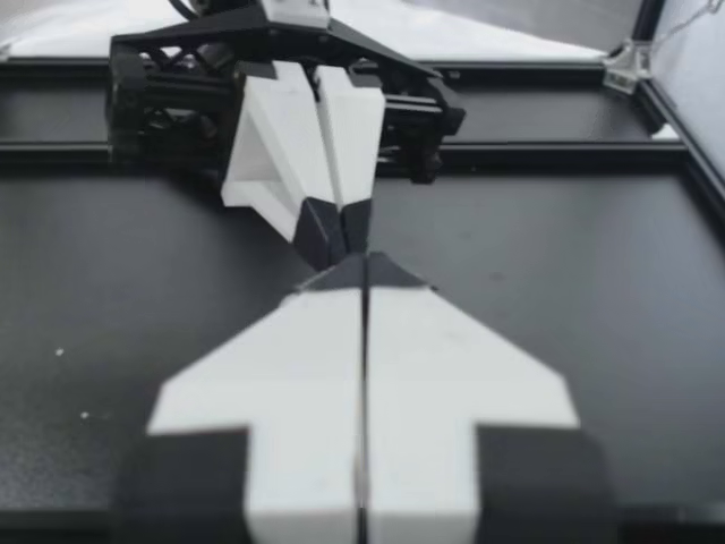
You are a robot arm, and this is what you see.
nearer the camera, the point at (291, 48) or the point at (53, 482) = point at (291, 48)
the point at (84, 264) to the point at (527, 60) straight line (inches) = 22
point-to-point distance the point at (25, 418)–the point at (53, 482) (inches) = 2
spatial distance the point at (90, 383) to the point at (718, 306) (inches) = 18
